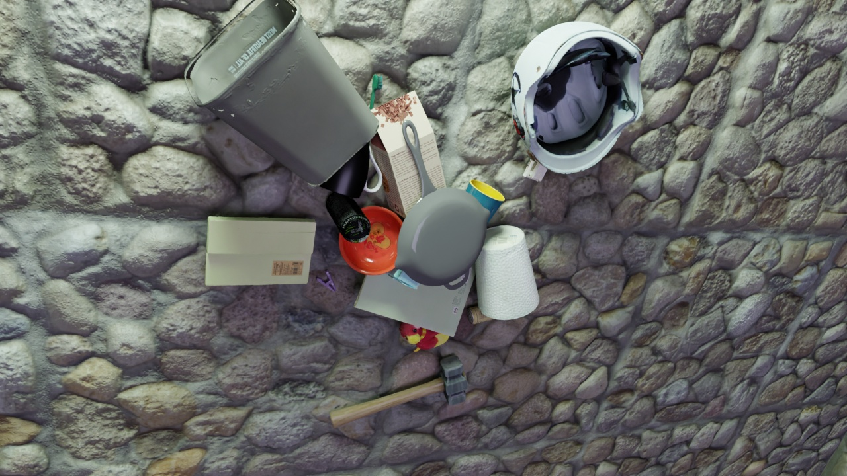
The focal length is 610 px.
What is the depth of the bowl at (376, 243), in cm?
115.4
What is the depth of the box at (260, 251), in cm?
108.5
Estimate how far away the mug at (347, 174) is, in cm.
106.9
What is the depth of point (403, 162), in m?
1.056
